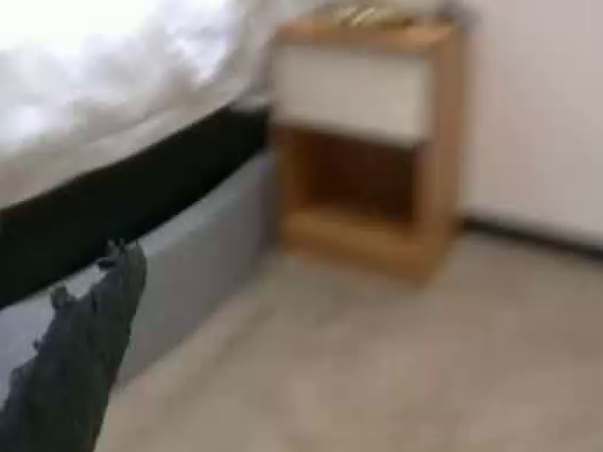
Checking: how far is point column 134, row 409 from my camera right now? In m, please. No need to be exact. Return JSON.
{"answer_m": 1.0}
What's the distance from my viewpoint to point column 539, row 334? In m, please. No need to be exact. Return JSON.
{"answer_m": 1.2}
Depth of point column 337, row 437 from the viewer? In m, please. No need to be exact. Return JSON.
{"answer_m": 1.0}
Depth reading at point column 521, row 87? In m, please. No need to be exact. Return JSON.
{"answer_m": 1.4}
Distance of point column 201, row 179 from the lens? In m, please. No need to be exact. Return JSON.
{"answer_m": 1.3}
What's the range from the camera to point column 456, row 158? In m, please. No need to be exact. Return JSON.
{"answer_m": 1.4}
